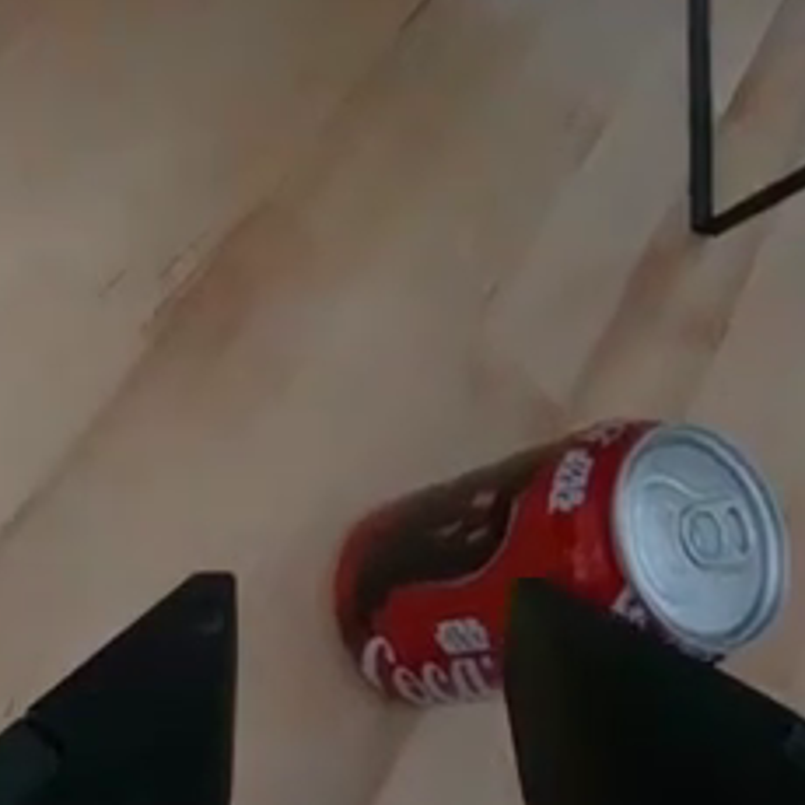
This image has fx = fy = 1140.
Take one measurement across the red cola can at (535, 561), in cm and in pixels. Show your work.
Physical size ≈ 12.8 cm
Endpoints: (337, 594), (783, 521)
Size in the image = √((783 - 337)² + (594 - 521)²) = 452 px
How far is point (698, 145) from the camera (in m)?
0.497
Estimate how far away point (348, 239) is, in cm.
39.6
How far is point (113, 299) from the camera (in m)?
0.349
